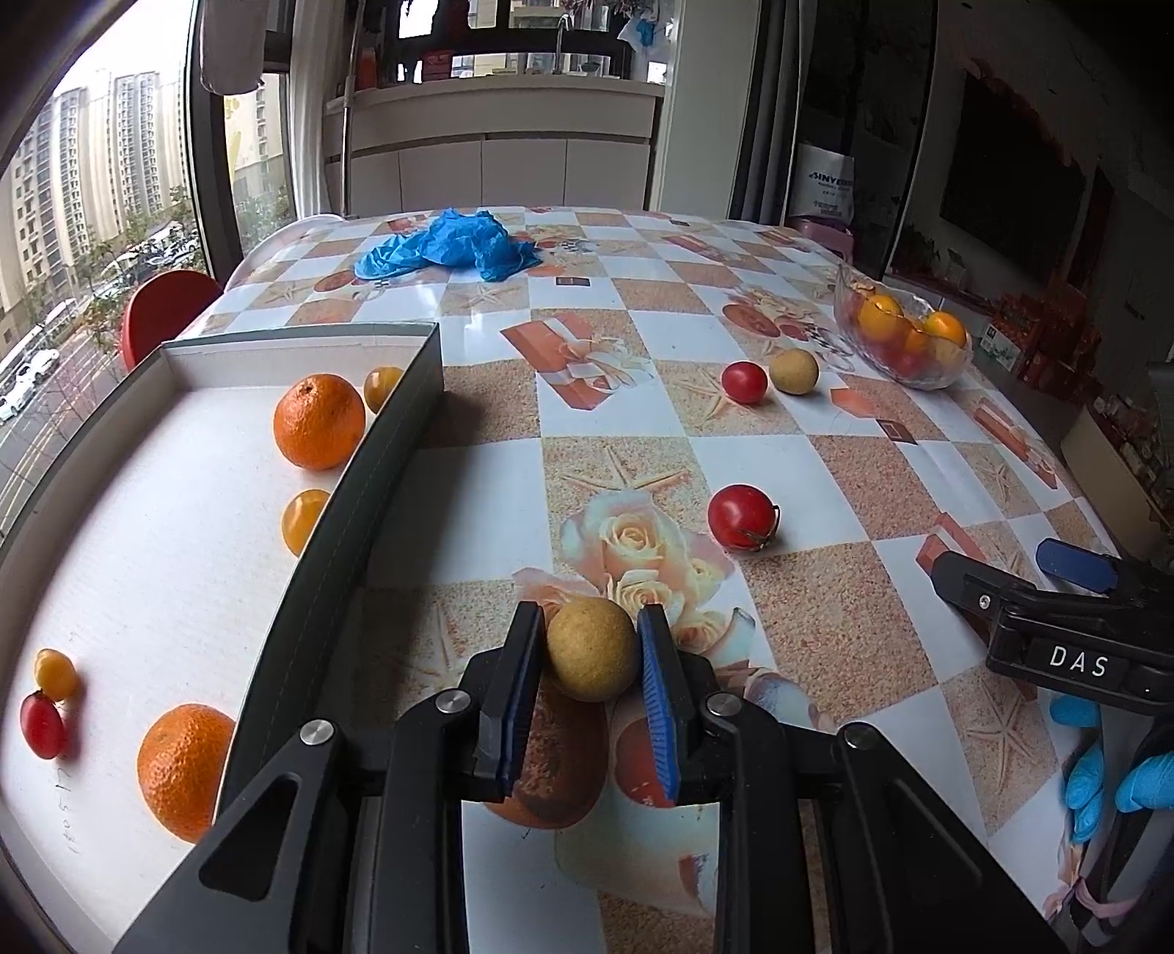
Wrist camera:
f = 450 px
Prompt: How broad is the red tomato? Answer in mm.
Response: 25 mm.

Prompt: Estimate the real-world distance between the patterned tablecloth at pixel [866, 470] and the shallow box at pixel [396, 439]. Answer in mm.
Response: 209 mm.

Prompt: Which lies at the greater depth: the patterned tablecloth or the red tomato?
Response: The patterned tablecloth.

